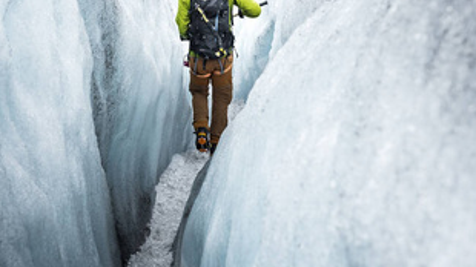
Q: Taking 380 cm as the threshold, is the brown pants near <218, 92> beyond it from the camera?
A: yes
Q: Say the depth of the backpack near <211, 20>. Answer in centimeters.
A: It's roughly 444.8 cm from the lens.
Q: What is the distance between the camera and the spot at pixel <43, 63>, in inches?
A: About 119.3 in from the camera.
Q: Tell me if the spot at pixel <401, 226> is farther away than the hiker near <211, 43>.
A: no
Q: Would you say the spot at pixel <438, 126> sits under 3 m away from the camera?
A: yes
